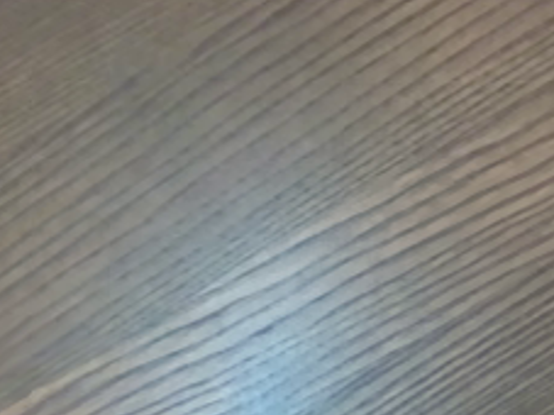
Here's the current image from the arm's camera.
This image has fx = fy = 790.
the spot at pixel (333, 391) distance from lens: 360 millimeters
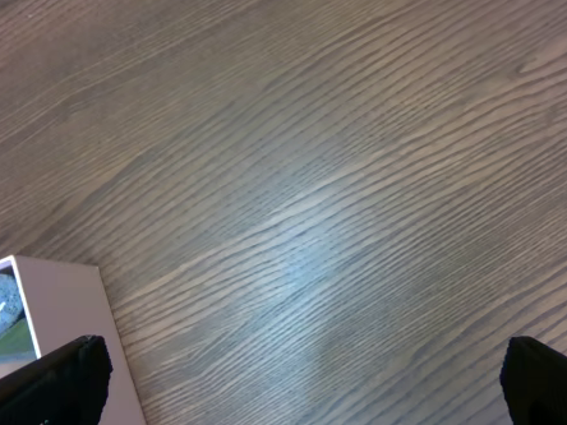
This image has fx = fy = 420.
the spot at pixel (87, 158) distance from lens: 424 millimeters
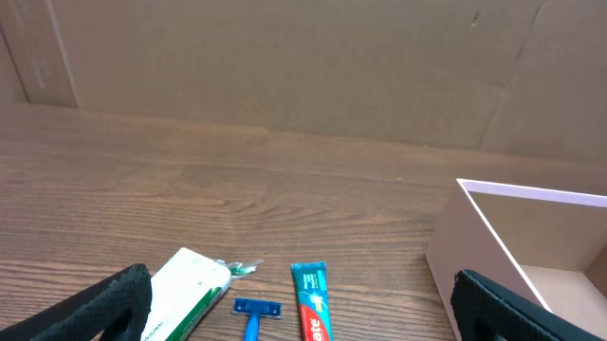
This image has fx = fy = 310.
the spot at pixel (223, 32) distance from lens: 521 millimeters
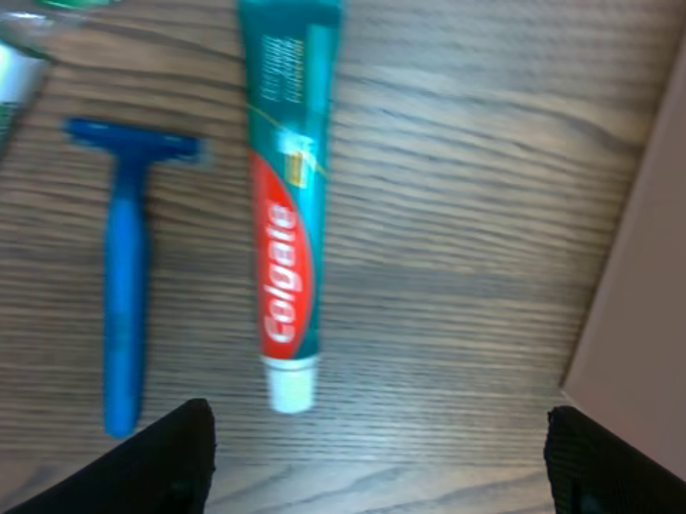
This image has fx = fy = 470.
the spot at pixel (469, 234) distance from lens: 181 millimeters
